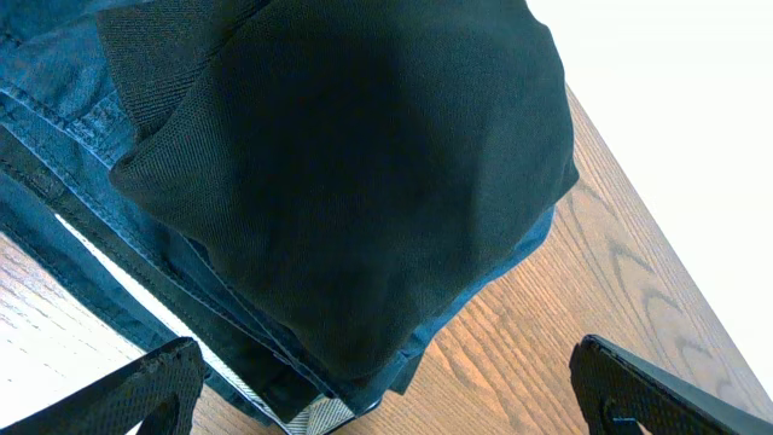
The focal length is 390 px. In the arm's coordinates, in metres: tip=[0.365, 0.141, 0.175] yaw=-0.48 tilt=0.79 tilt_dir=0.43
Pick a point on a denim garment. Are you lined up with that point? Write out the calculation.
Denim garment: at (63, 115)
Where the gripper would land if lowered straight down: (278, 319)
Error right in the image ≈ -0.080 m
Error up in the image ≈ 0.071 m
Image right, in the arm's axes = (cos(yaw), sin(yaw)) = (cos(-0.48), sin(-0.48)) = (0.887, -0.462)
Image up, in the arm's axes = (-sin(yaw), cos(yaw)) = (0.462, 0.887)
Move = error right × image right + error up × image up = -0.080 × (0.887, -0.462) + 0.071 × (0.462, 0.887) = (-0.038, 0.100) m
Goal = tip + move = (0.365, 0.141) + (-0.038, 0.100) = (0.327, 0.241) m
Distance to move = √((-0.038)² + 0.100²) = 0.107 m
Lined up (within 0.02 m)? 0.107 ≥ 0.02, so no
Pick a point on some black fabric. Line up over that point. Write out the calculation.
Black fabric: at (353, 158)
Where the gripper would land if lowered straight down: (278, 319)
Error right in the image ≈ 0.019 m
Error up in the image ≈ 0.067 m
Image right, in the arm's axes = (cos(yaw), sin(yaw)) = (cos(-0.48), sin(-0.48)) = (0.887, -0.462)
Image up, in the arm's axes = (-sin(yaw), cos(yaw)) = (0.462, 0.887)
Move = error right × image right + error up × image up = 0.019 × (0.887, -0.462) + 0.067 × (0.462, 0.887) = (0.048, 0.051) m
Goal = tip + move = (0.365, 0.141) + (0.048, 0.051) = (0.413, 0.192) m
Distance to move = √(0.048² + 0.051²) = 0.070 m
Lined up before moving (within 0.02 m)? 0.070 ≥ 0.02, so no
